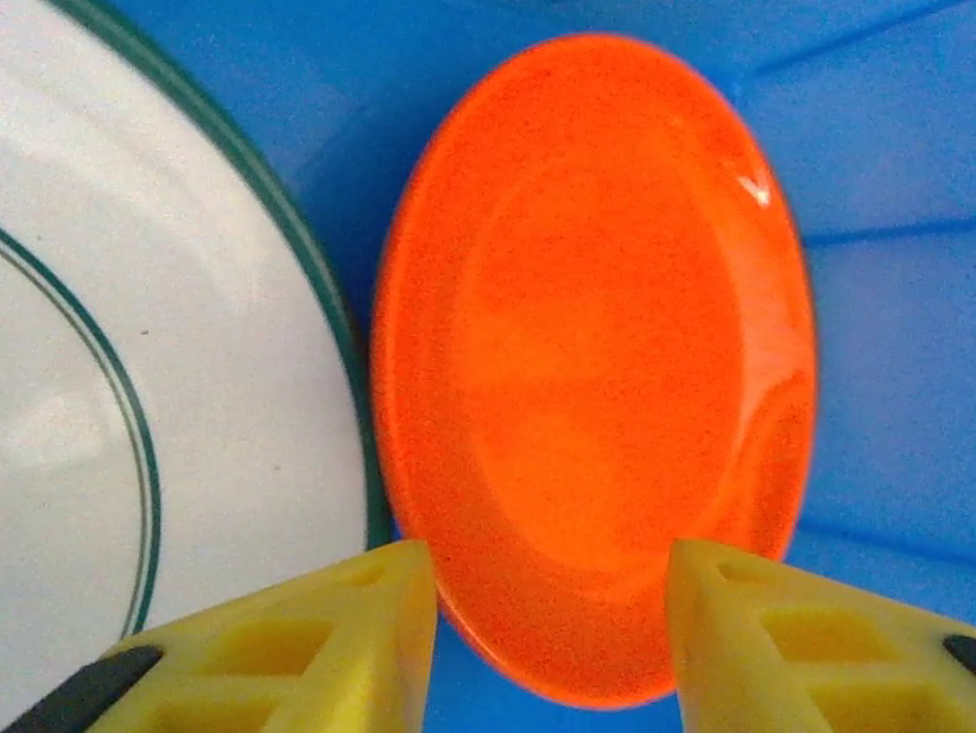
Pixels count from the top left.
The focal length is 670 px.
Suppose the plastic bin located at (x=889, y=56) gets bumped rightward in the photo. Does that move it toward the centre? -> No.
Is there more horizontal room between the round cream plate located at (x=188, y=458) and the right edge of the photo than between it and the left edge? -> Yes.
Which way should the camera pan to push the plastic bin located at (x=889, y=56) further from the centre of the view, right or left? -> Left.
